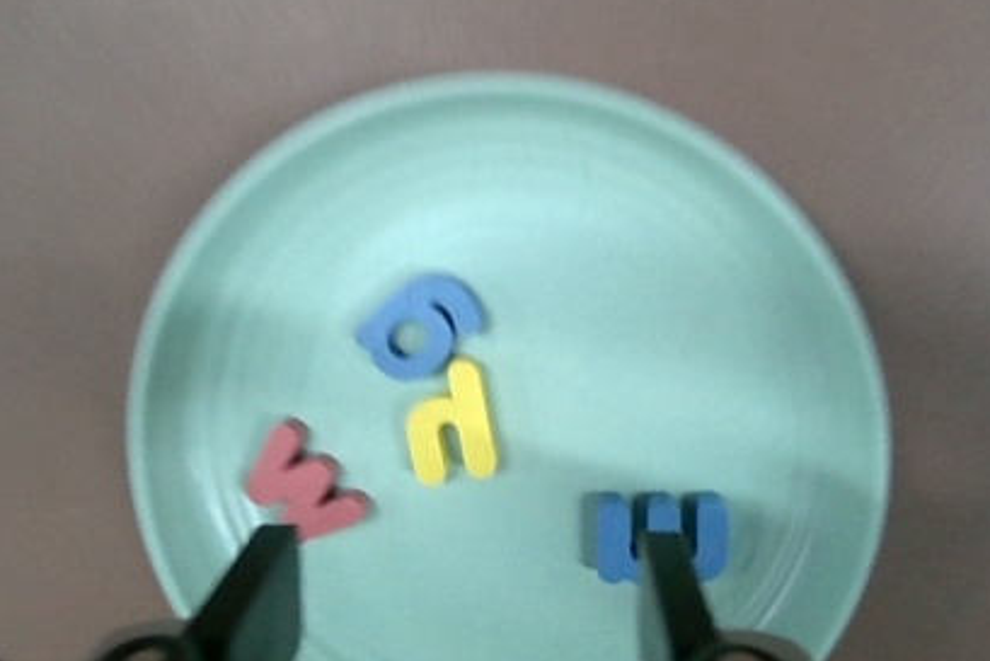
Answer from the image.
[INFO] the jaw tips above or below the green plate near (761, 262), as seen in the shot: below
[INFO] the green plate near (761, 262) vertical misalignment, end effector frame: 2.0 in up
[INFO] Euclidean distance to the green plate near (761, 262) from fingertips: 5.0 in
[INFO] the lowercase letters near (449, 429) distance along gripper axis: 4.1 in
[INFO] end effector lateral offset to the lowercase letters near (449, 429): 0.5 in to the left
